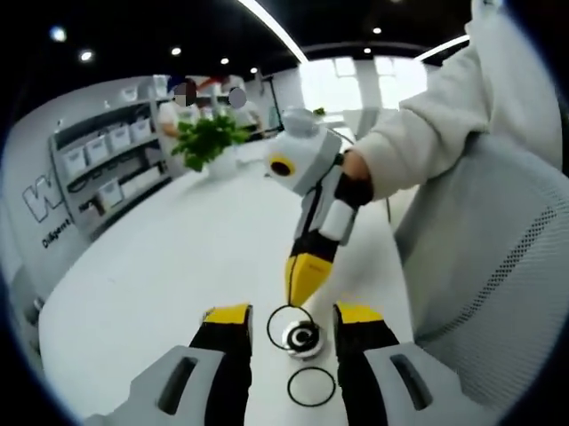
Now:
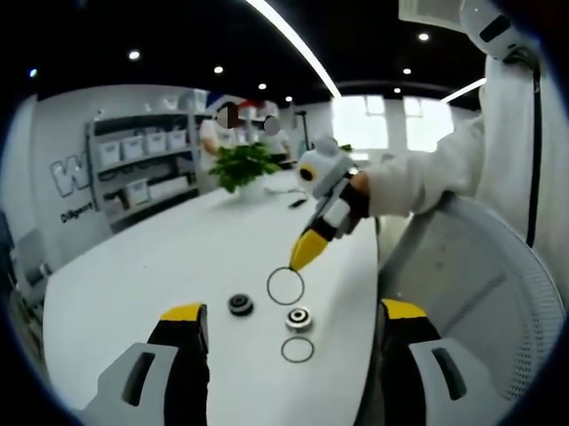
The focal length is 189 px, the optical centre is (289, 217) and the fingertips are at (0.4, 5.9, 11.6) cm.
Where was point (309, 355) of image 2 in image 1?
[329, 395]
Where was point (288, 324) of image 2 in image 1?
[289, 352]
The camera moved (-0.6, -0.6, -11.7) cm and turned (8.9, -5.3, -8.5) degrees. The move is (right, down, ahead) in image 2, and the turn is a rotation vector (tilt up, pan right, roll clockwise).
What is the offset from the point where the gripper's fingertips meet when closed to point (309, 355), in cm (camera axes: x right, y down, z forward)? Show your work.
Same point in image 1: (329, 395)
Lens distortion: too large to triangulate
Depth by eye: about 20.0 cm
Right of the camera: about 2.7 cm
Down from the camera: about 18.2 cm
Offset = (right, down, depth) - fingertips = (2.7, 18.2, 20.0) - (0.4, 5.9, 11.6) = (2.3, 12.3, 8.4) cm
Between the fingers? no
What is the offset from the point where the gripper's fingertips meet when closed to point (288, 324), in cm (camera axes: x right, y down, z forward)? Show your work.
Same point in image 1: (289, 352)
Lens distortion: too large to triangulate
Depth by eye: about 24.0 cm
Right of the camera: about -0.1 cm
Down from the camera: about 15.3 cm
Offset = (right, down, depth) - fingertips = (-0.1, 15.3, 24.0) - (0.4, 5.9, 11.6) = (-0.5, 9.4, 12.4) cm
Between the fingers? no
